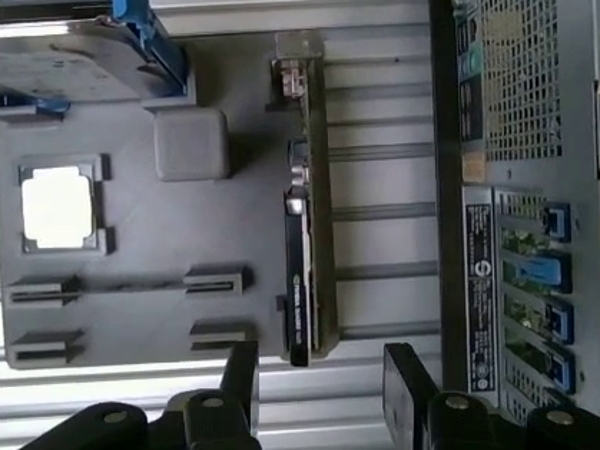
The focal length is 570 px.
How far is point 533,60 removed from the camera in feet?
0.811

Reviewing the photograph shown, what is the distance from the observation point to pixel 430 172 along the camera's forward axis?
1.224 ft

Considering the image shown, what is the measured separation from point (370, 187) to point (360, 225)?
0.026 metres

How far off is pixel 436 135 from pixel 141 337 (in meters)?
0.229

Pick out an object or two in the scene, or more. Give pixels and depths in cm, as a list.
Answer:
- processor chip (56, 205): 34.5 cm

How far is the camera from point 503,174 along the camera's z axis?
29.0cm

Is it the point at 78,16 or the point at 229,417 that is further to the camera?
the point at 78,16

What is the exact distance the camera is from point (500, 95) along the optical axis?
0.288 m

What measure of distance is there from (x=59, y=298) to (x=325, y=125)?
7.82 inches

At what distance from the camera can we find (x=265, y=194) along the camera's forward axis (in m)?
0.364

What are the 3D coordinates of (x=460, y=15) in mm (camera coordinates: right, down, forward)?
(96, -126, 333)

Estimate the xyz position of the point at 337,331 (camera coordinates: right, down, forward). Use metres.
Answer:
(0.024, 0.069, 0.375)

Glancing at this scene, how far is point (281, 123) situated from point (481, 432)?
28.1 cm

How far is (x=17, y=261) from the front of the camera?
14.17 inches

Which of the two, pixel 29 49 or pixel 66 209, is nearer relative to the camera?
pixel 29 49

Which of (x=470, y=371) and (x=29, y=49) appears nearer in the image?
(x=29, y=49)

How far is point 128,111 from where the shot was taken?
0.355 metres

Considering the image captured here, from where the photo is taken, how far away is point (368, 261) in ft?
1.238
